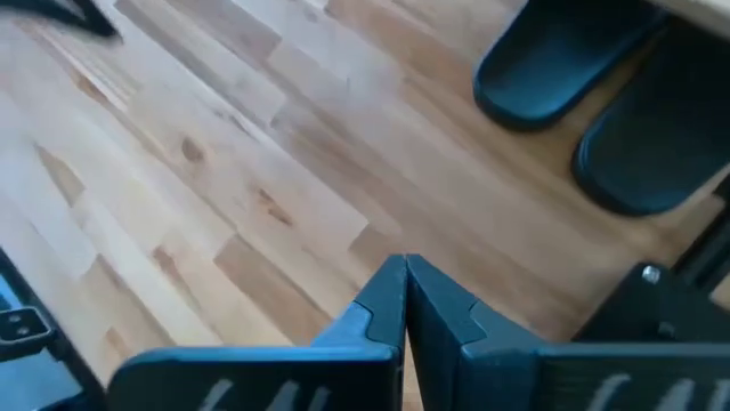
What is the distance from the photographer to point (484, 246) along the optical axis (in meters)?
0.310

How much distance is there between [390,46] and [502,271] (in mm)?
230

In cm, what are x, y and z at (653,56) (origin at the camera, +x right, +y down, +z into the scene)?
(22.2, -11.8, 28.8)

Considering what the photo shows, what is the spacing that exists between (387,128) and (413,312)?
0.273 meters

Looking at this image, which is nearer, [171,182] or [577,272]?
[577,272]

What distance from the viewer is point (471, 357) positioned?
55mm

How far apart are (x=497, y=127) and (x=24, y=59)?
605 millimetres

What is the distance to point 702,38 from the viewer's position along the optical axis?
0.279 m

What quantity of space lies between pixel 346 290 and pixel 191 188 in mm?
202

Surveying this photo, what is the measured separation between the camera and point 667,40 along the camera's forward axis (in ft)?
0.936

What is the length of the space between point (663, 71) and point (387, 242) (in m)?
0.256

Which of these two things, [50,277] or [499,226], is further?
[50,277]

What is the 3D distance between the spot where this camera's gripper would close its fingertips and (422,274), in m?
0.020

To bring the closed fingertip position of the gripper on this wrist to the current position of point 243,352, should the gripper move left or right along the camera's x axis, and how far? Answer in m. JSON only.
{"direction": "left", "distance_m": 0.023}

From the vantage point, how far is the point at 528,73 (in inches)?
12.09

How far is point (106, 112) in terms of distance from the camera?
43.7 cm

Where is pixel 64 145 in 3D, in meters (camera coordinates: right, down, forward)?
(-0.377, -0.075, 0.449)

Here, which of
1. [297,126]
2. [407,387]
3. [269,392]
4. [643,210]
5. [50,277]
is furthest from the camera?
[50,277]

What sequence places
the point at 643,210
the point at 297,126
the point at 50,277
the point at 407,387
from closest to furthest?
the point at 643,210 < the point at 407,387 < the point at 297,126 < the point at 50,277

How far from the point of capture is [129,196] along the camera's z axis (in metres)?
0.413

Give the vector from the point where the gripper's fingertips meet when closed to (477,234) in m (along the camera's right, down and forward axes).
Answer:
(0.080, 0.005, 0.203)

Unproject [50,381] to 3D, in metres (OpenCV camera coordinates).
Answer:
(-0.341, 0.186, 0.389)

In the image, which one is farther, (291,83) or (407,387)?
(291,83)

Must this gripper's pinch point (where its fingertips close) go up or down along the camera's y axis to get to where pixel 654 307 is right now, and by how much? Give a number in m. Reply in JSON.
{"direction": "down", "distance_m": 0.055}

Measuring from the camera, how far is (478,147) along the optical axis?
1.050ft

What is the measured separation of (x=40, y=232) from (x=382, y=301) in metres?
0.549

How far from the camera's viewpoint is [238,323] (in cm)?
35.9
